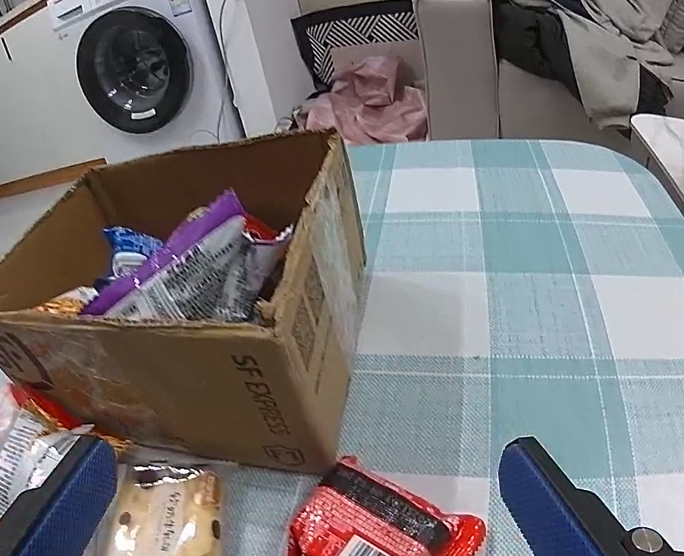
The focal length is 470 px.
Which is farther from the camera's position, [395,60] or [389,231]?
[395,60]

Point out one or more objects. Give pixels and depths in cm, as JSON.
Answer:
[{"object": "cardboard SF box", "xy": [211, 380], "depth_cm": 17.7}, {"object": "cookie pack", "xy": [162, 535], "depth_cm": 18.8}, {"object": "purple pack", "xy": [174, 262], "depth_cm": 16.7}, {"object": "red pack", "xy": [382, 535], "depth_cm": 16.8}]

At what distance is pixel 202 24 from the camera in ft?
4.63

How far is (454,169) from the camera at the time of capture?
1.480ft

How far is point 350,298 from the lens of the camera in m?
0.27

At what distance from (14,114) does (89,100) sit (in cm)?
65.3

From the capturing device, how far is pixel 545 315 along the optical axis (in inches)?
11.25

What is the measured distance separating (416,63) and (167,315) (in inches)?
78.58

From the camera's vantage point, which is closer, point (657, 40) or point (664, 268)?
point (664, 268)

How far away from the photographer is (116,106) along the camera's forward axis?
163.7 cm

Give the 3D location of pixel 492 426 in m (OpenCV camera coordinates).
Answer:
(0.082, 0.078, 0.232)

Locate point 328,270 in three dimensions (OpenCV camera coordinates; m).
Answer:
(-0.006, -0.004, 0.223)

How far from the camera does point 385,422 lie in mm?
246

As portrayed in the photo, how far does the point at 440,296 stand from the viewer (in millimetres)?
315

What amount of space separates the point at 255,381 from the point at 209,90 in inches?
65.61

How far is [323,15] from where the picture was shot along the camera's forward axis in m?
1.83

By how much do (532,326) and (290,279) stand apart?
0.18 m

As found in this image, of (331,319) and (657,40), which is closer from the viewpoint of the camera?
(331,319)
